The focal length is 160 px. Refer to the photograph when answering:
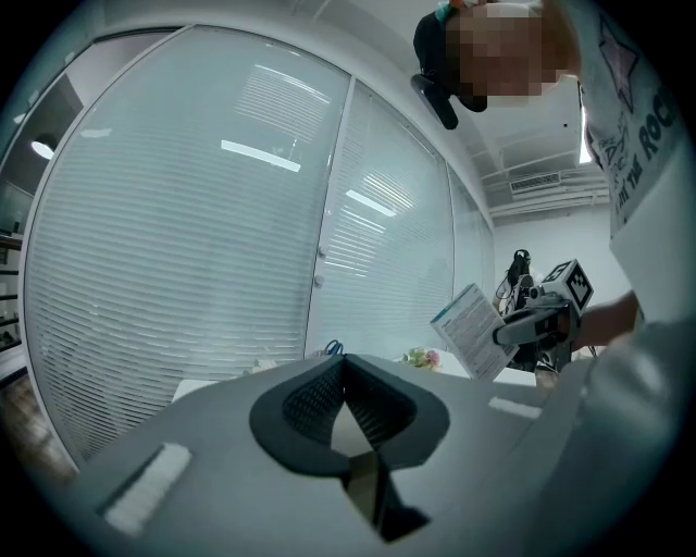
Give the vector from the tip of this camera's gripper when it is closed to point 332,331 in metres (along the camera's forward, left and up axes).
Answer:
(0.448, 0.055, -0.142)

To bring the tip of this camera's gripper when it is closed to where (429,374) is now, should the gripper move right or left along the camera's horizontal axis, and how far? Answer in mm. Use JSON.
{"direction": "right", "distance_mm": 33}

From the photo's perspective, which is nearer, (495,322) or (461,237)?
(495,322)

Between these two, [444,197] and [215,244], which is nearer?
[215,244]

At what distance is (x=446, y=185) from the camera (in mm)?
1196

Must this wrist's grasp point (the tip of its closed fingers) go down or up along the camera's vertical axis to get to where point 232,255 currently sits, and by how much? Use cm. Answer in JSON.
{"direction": "up", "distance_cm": 11.1}

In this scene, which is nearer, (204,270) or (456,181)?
(204,270)

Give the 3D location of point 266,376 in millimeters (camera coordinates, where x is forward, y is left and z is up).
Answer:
(67, 38, -49)

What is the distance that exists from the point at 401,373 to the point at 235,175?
588 millimetres

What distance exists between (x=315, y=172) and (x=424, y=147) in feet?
3.788

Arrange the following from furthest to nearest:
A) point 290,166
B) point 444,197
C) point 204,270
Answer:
point 444,197 → point 290,166 → point 204,270

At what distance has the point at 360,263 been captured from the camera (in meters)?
0.630

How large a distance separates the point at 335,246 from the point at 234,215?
1.100 feet

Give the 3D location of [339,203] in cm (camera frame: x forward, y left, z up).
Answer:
(58.6, 2.2, 27.4)

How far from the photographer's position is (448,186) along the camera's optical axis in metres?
1.219

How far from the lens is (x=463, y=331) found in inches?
7.43

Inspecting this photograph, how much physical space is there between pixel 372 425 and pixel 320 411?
29 mm

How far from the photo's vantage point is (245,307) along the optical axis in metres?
0.406

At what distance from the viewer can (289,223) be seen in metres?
0.483

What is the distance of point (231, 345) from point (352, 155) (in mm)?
853

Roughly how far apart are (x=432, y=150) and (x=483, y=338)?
1637 mm

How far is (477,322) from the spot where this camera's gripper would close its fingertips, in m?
0.194

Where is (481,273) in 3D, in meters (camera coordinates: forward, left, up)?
(1.717, -1.714, 0.033)

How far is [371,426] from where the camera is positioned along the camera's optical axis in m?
0.070

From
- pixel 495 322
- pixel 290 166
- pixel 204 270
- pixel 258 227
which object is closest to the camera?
pixel 495 322

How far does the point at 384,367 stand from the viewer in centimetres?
8.0

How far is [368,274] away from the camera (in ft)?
2.132
